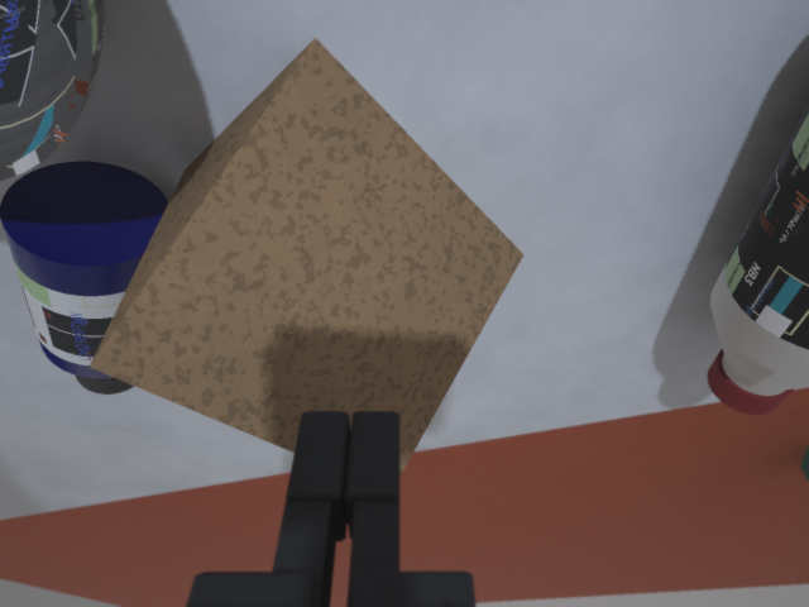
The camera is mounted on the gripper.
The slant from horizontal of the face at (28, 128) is 75 deg.
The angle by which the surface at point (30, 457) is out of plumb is 90 deg.
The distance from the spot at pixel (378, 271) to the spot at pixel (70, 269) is 93 millimetres.
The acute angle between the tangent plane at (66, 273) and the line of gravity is 86 deg.
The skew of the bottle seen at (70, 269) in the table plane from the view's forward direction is 19 deg.
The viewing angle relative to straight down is 50 deg.
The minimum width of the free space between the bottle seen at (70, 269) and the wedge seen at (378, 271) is 5 millimetres.
